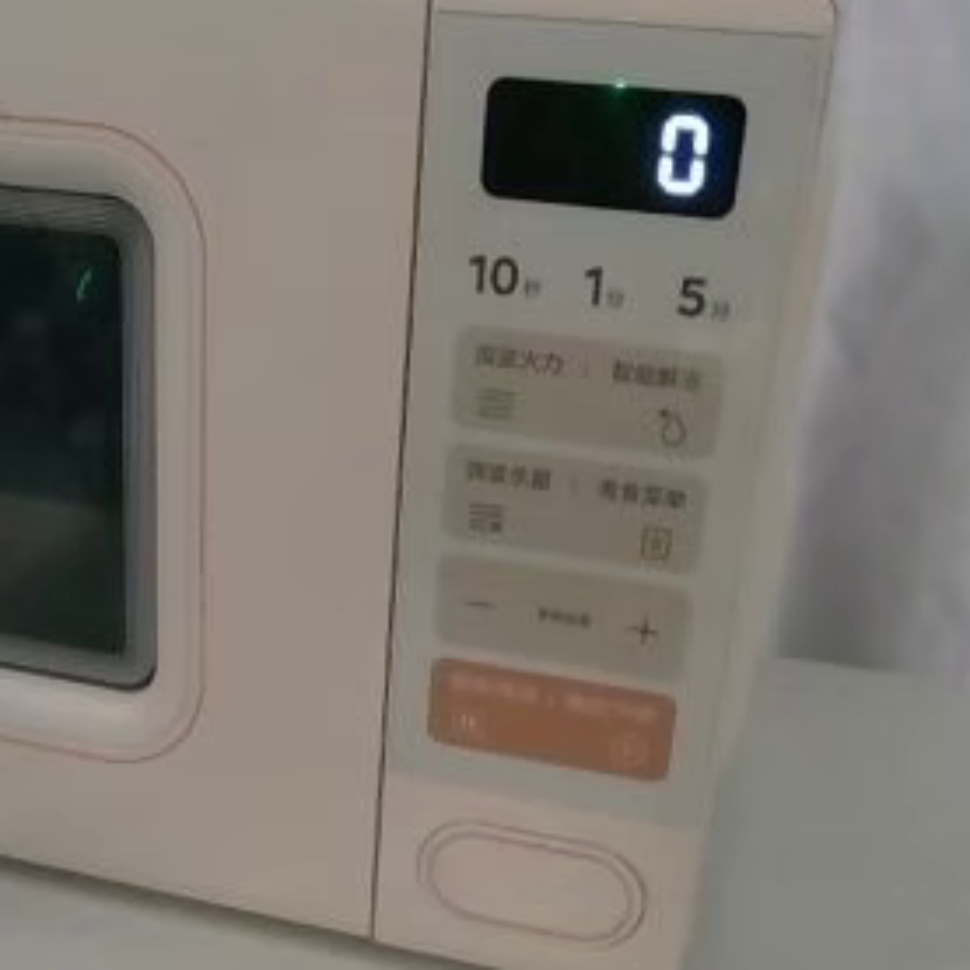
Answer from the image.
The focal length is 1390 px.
The maximum extent of the button at pixel column 548, row 884 is roughly 6 cm.
